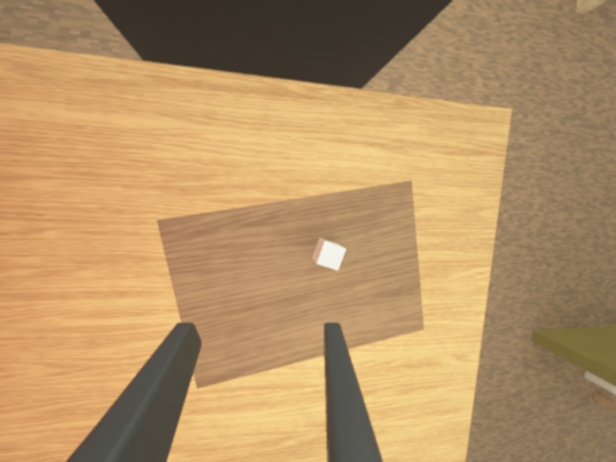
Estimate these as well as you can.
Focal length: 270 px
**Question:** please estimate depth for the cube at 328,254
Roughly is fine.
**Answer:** 0.37 m

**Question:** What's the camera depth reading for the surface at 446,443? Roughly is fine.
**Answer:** 0.50 m

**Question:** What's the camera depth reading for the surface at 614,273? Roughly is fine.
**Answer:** 1.71 m

